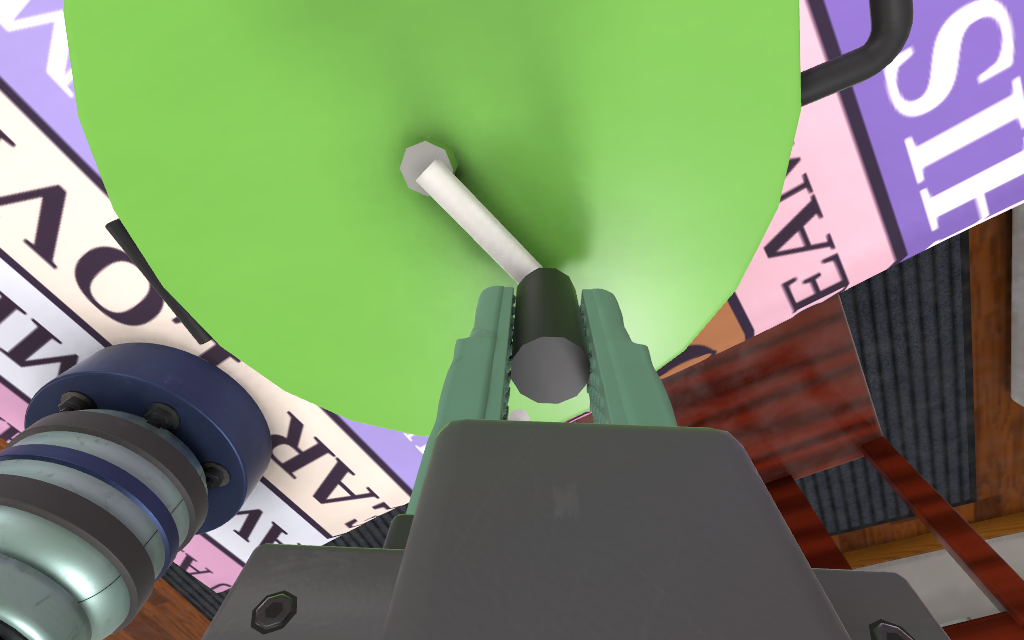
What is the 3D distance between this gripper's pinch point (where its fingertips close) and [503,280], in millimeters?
32

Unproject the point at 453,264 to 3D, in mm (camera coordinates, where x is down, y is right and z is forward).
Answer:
(-22, -23, 191)

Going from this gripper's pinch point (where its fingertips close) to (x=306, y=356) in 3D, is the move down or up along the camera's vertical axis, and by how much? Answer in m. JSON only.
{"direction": "down", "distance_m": 0.019}

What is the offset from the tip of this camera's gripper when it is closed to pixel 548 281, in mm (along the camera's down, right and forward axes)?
(-9, 0, -6)

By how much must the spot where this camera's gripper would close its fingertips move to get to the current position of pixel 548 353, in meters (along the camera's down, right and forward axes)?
(0.012, -0.002, -0.038)

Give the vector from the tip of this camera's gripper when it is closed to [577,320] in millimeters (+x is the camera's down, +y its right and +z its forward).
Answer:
(4, 7, -23)

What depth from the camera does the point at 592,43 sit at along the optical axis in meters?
0.156

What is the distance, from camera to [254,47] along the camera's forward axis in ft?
0.524

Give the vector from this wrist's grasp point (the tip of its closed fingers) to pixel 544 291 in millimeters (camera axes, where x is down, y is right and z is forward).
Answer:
(-5, -2, -14)

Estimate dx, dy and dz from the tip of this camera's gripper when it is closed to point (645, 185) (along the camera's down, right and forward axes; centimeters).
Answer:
(-4.5, 3.6, 0.7)

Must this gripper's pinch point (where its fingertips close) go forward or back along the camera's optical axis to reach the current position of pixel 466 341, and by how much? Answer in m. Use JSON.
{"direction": "back", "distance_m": 0.039}

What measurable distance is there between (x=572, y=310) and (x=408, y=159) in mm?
74

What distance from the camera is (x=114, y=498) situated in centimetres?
31.4

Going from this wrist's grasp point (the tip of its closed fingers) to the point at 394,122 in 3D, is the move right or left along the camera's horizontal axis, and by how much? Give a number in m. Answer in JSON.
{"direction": "left", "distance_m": 0.053}

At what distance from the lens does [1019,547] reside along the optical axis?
4.488 ft

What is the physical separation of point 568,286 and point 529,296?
0.017 m

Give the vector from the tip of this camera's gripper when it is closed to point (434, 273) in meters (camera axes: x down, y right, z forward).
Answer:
(-0.015, -0.043, 0.025)

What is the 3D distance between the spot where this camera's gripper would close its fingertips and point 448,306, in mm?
49

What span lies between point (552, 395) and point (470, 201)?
0.072 m

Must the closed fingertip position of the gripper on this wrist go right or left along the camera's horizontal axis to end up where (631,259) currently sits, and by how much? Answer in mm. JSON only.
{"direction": "right", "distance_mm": 34}
